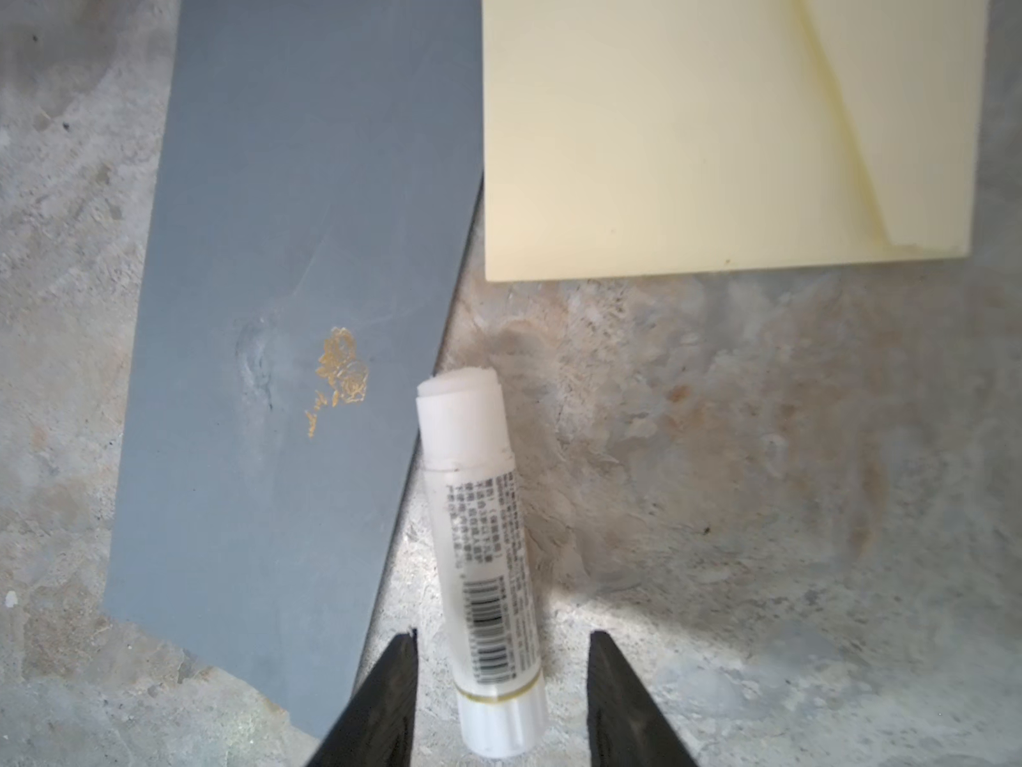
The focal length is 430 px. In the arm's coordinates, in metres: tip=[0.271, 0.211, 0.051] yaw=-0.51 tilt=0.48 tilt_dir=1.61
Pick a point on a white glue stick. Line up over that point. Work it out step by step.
White glue stick: pixel (465, 438)
Spot straight below the gripper: (505, 619)
Gap right in the image ≈ -0.010 m
Gap up in the image ≈ 0.044 m
Image right, in the arm's axes = (cos(yaw), sin(yaw)) = (cos(-0.51), sin(-0.51)) = (0.873, -0.488)
Image up, in the arm's axes = (-sin(yaw), cos(yaw)) = (0.488, 0.873)
Move = gap right × image right + gap up × image up = -0.010 × (0.873, -0.488) + 0.044 × (0.488, 0.873) = (0.013, 0.043) m
New position = tip + move = (0.271, 0.211) + (0.013, 0.043) = (0.284, 0.254) m
Length of the move = √(0.013² + 0.043²) = 0.045 m
Lined up before the move (within 0.02 m)? 0.045 ≥ 0.02, so no
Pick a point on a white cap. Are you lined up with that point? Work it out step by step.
White cap: pixel (503, 725)
Spot straight below the gripper: (505, 619)
Gap right in the image ≈ -0.001 m
Gap up in the image ≈ -0.027 m
Image right, in the arm's axes = (cos(yaw), sin(yaw)) = (cos(-0.51), sin(-0.51)) = (0.873, -0.488)
Image up, in the arm's axes = (-sin(yaw), cos(yaw)) = (0.488, 0.873)
Move = gap right × image right + gap up × image up = -0.001 × (0.873, -0.488) + (-0.027) × (0.488, 0.873) = (-0.014, -0.023) m
New position = tip + move = (0.271, 0.211) + (-0.014, -0.023) = (0.257, 0.188) m
Length of the move = √((-0.014)² + (-0.023)²) = 0.027 m
Lined up (within 0.02 m)? 0.027 ≥ 0.02, so no
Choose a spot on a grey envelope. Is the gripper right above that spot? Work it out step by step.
Grey envelope: pixel (320, 174)
Spot straight below the gripper: (505, 619)
Gap right in the image ≈ -0.061 m
Gap up in the image ≈ 0.118 m
Image right, in the arm's axes = (cos(yaw), sin(yaw)) = (cos(-0.51), sin(-0.51)) = (0.873, -0.488)
Image up, in the arm's axes = (-sin(yaw), cos(yaw)) = (0.488, 0.873)
Move = gap right × image right + gap up × image up = -0.061 × (0.873, -0.488) + 0.118 × (0.488, 0.873) = (0.004, 0.133) m
New position = tip + move = (0.271, 0.211) + (0.004, 0.133) = (0.275, 0.344) m
Length of the move = √(0.004² + 0.133²) = 0.133 m
Lined up (within 0.02 m)? 0.133 ≥ 0.02, so no
